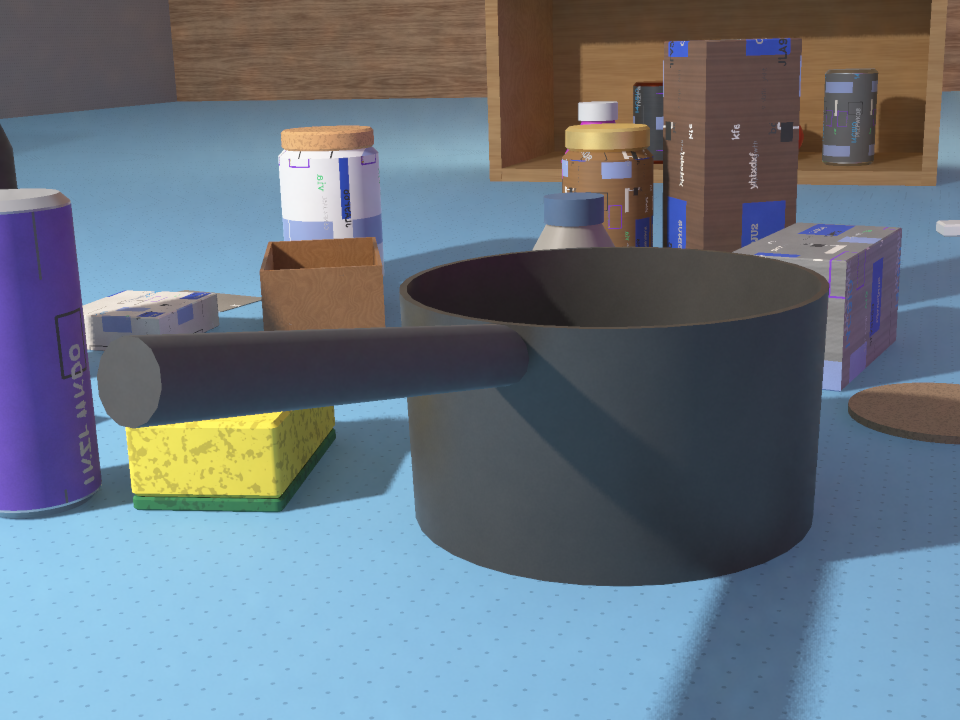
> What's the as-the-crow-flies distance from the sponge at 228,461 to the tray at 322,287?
32.8 cm
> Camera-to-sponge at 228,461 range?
52.1 cm
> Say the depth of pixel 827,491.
53.1 cm
